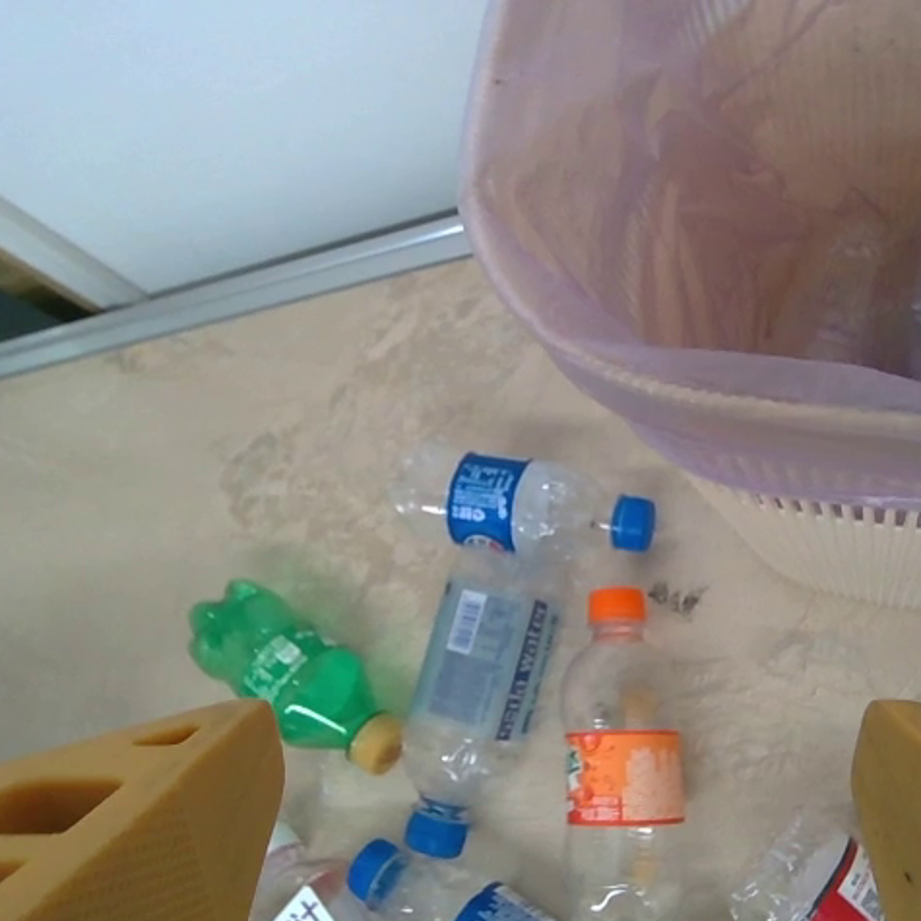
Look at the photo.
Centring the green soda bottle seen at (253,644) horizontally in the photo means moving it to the right.
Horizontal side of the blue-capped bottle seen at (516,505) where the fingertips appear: right
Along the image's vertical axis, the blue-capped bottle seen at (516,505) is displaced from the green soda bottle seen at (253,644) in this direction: up.
